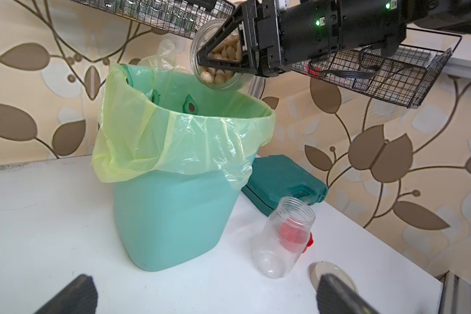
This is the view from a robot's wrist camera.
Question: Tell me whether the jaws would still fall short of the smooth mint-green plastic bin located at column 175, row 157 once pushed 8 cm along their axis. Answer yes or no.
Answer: yes

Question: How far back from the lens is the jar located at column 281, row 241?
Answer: 38.4 cm

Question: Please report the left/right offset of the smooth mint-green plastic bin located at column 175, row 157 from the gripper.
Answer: left: 3.4 cm

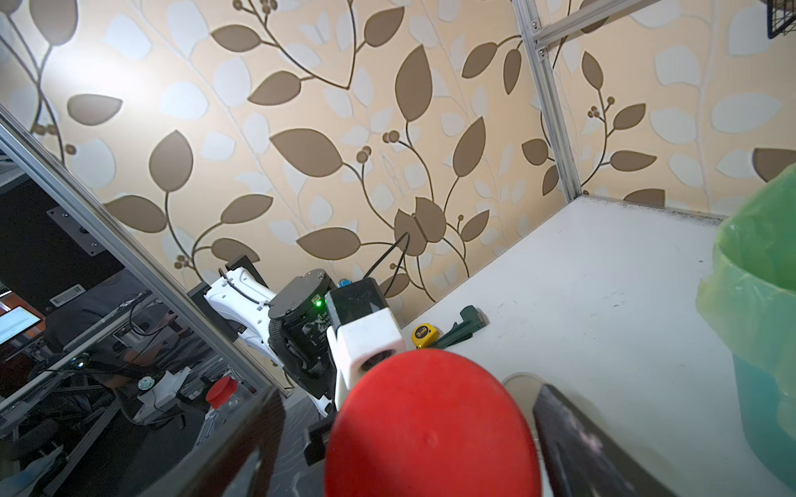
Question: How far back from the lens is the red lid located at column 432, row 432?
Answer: 8.3 cm

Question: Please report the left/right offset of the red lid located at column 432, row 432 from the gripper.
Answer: right: 0.8 cm

